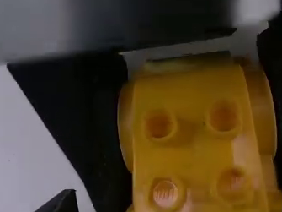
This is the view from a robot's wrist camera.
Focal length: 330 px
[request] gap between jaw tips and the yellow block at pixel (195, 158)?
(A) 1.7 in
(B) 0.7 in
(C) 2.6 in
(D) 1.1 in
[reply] (B)
